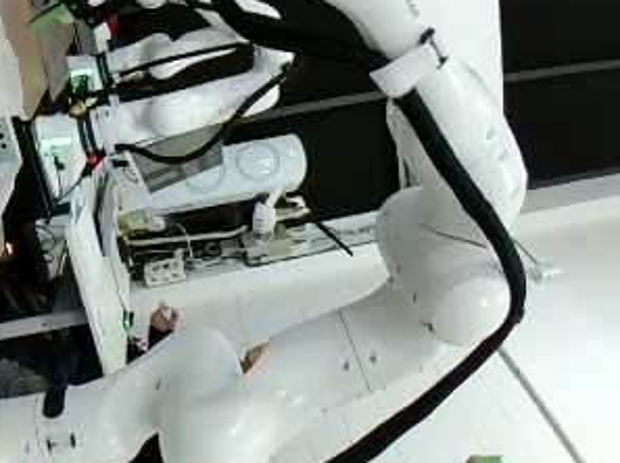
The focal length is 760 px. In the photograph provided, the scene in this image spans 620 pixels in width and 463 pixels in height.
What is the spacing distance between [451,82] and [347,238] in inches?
180.47

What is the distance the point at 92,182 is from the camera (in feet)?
7.22

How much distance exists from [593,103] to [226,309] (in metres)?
3.02

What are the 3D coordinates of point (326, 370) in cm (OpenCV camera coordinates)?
(1.9, 14.6, 78.8)

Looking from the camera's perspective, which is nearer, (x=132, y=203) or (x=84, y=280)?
(x=84, y=280)

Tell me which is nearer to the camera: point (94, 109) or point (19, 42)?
point (19, 42)

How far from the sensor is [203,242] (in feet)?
16.76

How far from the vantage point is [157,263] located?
199.33 inches

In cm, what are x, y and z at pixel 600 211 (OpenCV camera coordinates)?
(212.0, -16.0, 525.2)

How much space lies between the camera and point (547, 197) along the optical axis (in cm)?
539.7

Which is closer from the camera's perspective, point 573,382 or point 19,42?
point 19,42

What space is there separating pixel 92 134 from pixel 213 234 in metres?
3.04

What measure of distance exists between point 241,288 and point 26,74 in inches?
128.52

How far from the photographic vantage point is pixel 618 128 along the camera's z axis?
17.610 ft

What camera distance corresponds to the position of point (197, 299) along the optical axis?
4.87 m

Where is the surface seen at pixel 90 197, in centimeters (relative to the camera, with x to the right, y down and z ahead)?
(-64.6, -10.6, 217.2)

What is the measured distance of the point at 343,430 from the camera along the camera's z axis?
361.9cm

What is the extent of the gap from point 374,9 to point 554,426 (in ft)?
10.70

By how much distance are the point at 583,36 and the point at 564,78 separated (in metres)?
0.33

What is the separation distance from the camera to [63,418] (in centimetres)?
80.6

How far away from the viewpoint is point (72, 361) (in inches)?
95.71

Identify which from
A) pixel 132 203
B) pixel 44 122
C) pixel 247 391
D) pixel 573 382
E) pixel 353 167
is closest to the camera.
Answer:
pixel 247 391

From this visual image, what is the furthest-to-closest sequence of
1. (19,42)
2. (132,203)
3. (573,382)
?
(573,382)
(132,203)
(19,42)
